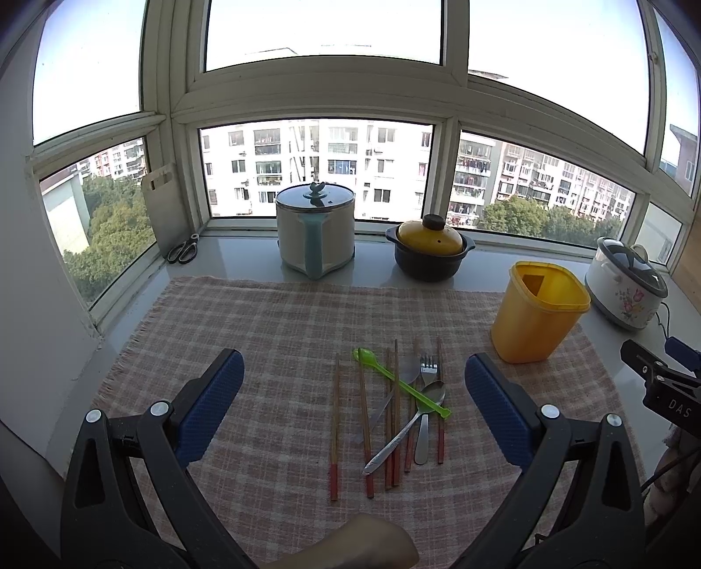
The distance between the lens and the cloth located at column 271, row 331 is 43.3 cm.
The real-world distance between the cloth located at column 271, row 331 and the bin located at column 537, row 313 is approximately 41.2 cm.
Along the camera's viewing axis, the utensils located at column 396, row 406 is 32.9 cm out.
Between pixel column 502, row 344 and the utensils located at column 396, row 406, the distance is 20.6 cm.
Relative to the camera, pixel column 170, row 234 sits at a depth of 61.4 cm.
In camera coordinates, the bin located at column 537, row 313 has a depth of 30.8 cm.
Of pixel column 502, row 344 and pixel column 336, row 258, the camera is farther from pixel column 336, row 258.
